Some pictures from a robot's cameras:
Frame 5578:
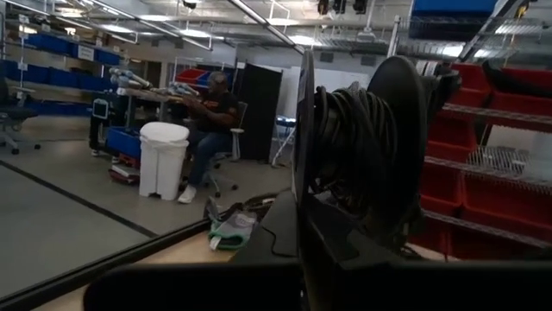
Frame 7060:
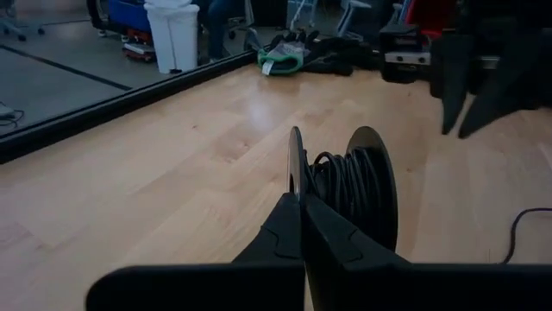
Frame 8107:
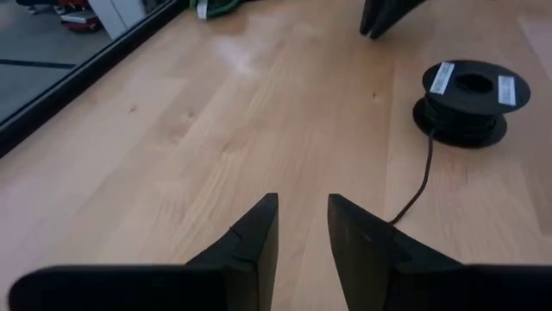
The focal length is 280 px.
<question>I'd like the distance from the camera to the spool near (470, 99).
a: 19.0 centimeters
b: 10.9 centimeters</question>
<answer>a: 19.0 centimeters</answer>
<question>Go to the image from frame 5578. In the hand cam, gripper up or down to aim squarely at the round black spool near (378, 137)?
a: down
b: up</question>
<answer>b: up</answer>
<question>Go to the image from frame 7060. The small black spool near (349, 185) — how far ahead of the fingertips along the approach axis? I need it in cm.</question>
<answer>1.8 centimeters.</answer>
